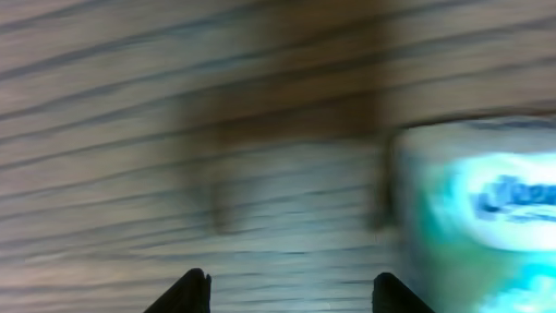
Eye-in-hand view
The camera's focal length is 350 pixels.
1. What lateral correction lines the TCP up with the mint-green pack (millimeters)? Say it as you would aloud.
fifty-seven millimetres right
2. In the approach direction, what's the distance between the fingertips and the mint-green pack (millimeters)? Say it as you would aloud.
six millimetres
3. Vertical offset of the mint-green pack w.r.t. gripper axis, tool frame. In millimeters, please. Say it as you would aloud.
twenty-eight millimetres up
